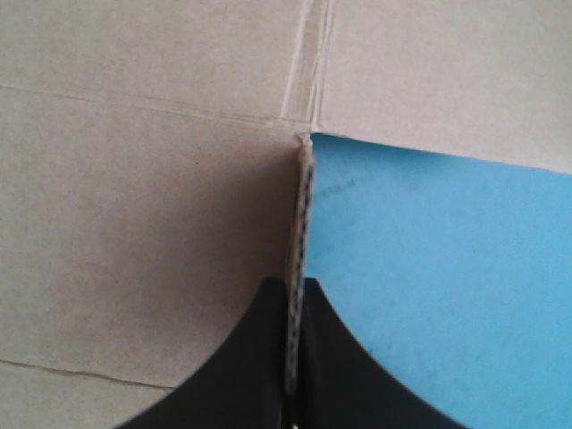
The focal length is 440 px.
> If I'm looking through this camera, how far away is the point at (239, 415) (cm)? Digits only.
6.1
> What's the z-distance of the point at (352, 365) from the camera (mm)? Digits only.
78
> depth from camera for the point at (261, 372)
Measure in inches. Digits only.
3.0
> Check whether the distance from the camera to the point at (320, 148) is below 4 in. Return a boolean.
False
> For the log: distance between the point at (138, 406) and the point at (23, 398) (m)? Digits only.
0.048
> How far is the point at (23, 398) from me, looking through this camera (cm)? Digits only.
19.1
